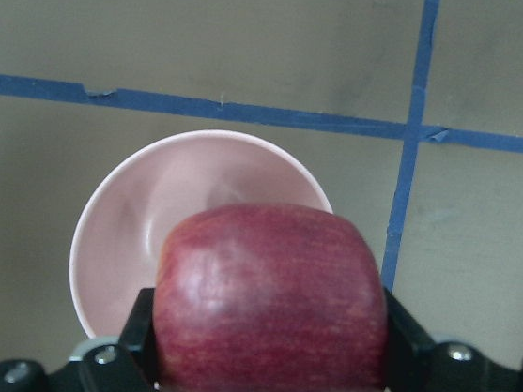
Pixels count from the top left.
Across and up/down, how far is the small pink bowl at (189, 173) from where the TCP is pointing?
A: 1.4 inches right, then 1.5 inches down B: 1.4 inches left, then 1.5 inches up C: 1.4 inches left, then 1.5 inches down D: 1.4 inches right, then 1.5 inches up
B
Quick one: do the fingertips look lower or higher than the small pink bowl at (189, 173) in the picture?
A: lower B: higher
A
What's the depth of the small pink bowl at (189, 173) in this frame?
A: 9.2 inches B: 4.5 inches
A
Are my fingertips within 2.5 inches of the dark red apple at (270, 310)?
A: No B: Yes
B
